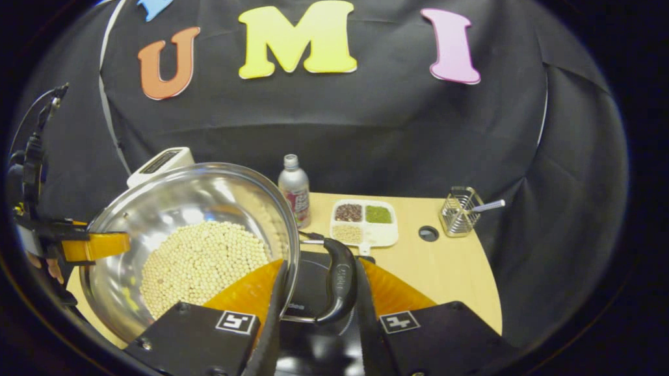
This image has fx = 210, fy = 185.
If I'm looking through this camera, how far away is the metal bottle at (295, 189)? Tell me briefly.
Somewhere near 0.420 metres.

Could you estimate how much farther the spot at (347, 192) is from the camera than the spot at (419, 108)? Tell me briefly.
Approximately 0.206 metres.

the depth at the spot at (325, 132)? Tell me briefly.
I'd say 0.619 metres.

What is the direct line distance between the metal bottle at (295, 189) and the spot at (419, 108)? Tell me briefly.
The distance is about 0.443 metres.

